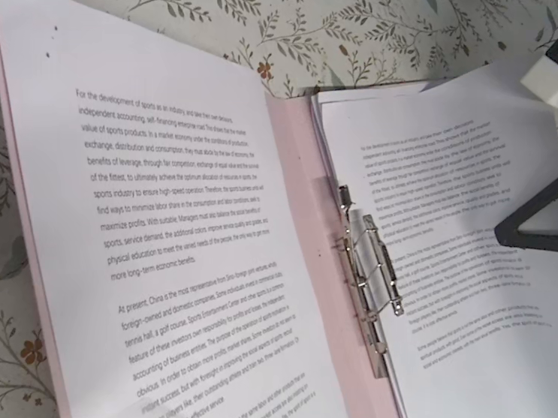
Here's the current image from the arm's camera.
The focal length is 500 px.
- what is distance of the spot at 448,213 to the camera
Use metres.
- 0.47 metres
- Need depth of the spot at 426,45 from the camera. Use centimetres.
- 51 centimetres
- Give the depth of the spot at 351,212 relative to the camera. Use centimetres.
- 40 centimetres
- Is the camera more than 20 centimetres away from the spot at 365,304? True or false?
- True
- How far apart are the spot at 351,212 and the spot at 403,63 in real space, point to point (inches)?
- 6 inches
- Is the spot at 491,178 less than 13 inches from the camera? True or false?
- False
